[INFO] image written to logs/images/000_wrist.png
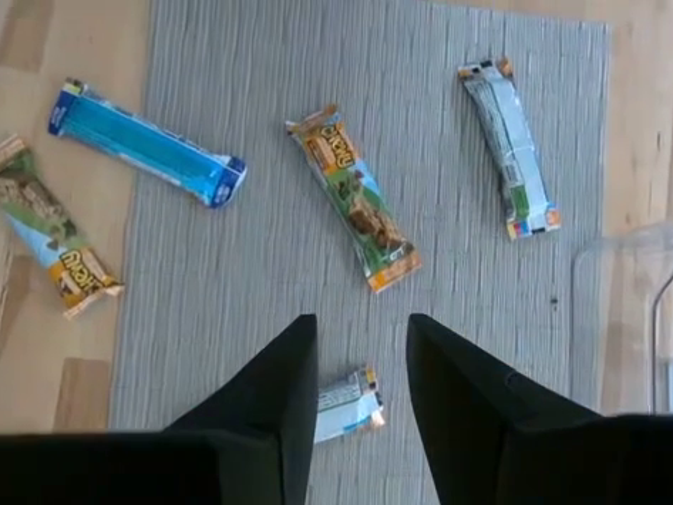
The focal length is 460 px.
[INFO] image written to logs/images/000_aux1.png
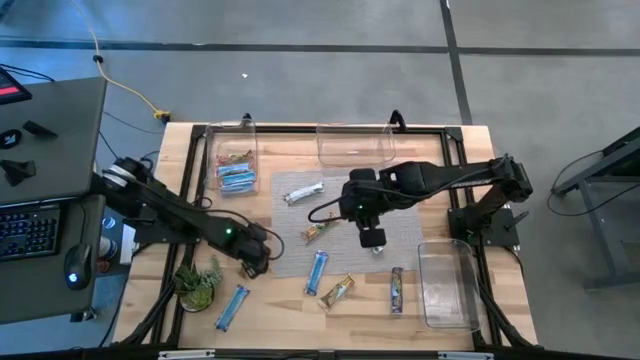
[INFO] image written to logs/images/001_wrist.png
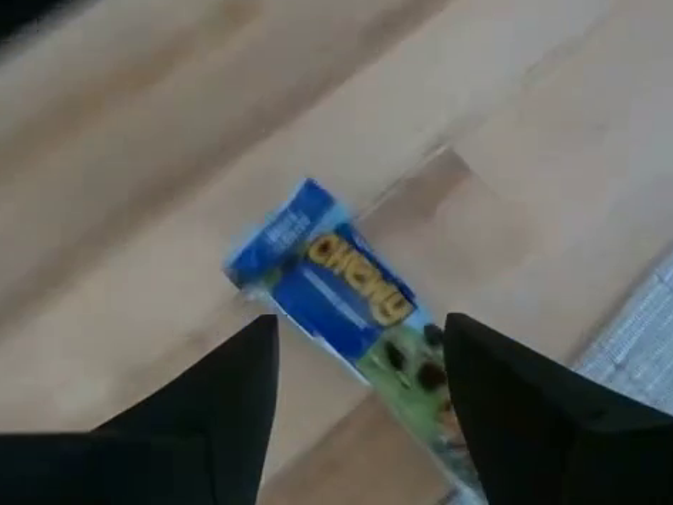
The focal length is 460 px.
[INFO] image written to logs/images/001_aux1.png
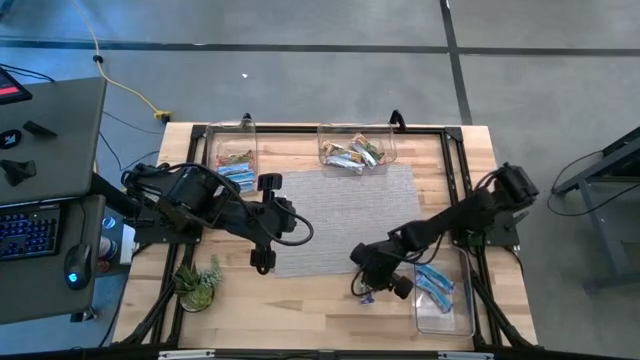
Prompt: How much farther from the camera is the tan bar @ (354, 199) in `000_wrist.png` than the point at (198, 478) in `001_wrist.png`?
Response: 271 millimetres.

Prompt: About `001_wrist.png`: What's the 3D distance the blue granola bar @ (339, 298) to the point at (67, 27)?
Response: 161 millimetres.

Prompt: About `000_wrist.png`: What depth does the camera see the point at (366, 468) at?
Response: 333 millimetres.

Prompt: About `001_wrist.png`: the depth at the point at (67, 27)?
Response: 182 millimetres.

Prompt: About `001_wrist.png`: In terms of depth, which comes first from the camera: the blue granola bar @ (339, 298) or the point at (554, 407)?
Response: The point at (554, 407).

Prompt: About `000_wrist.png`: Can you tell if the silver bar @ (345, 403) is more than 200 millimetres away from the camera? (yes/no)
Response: Yes.

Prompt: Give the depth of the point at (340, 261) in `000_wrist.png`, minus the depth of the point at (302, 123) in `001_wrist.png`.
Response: 168 millimetres.

